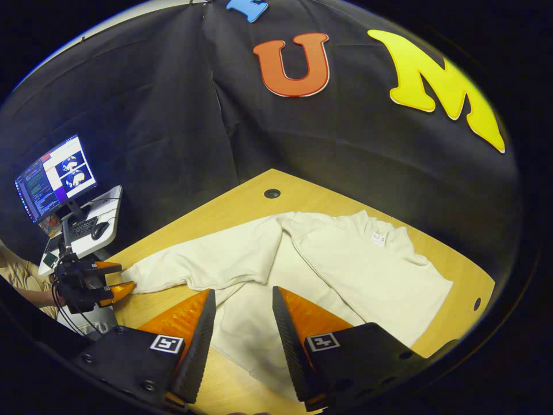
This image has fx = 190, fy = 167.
Q1. please estimate depth for point column 341, row 97
A: 40.6 centimeters B: 27.9 centimeters
A1. A

Q2. Given 30 centimeters, is point column 263, row 183 nearer the camera than that?
A: No B: Yes
A2. A

Q3. How far is point column 99, row 174 from me, looking through this camera?
A: 62.7 centimeters B: 31.7 centimeters C: 16.1 centimeters D: 123.9 centimeters
A3. A

Q4. Which of these is closer to the viewer: point column 366, row 217 or point column 146, row 139?
A: point column 146, row 139 B: point column 366, row 217
A4. B

Q5. Please report the distance between the lens and point column 234, row 233.
A: 22.0 centimeters B: 47.7 centimeters
A5. B

Q6. What's the as-the-crow-flies distance from point column 263, row 183 to point column 298, row 109?
A: 19.7 centimeters B: 33.9 centimeters
A6. B

Q7. What is the distance between the camera and point column 298, row 109?
A: 29.7 centimeters B: 52.9 centimeters
A7. B

